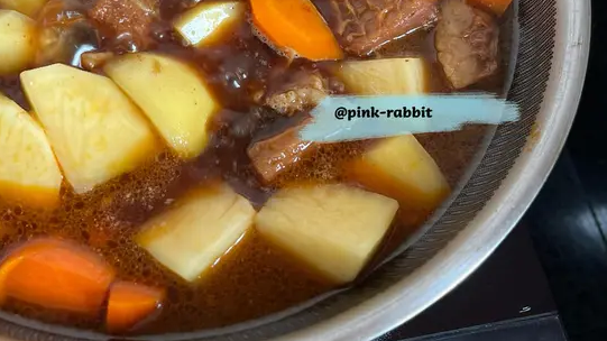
need width of the potato chunk at pixel x=89, y=125
A: 2 centimetres
B: 4 centimetres
-> B
Tell me the actual length of the potato chunk at pixel x=89, y=125.
A: 6 centimetres
B: 12 centimetres
C: 3 centimetres
-> A
How far off is the beef chunk at pixel x=378, y=16 from the carrot slice at pixel x=51, y=277?
A: 17 centimetres
B: 26 centimetres
C: 37 centimetres
-> A
